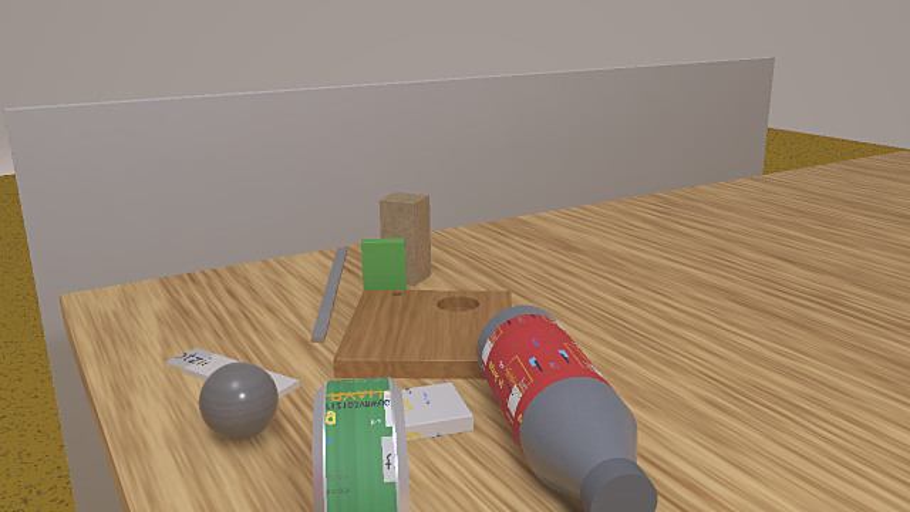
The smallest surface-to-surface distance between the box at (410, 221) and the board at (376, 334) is 1.8 inches.
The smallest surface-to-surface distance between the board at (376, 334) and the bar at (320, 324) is 0.7 inches.
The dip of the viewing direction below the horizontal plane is 18 deg.
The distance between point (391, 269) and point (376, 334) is 3.8 inches.
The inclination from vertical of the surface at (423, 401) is 90 deg.
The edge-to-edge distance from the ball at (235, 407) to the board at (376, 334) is 2.4 inches.
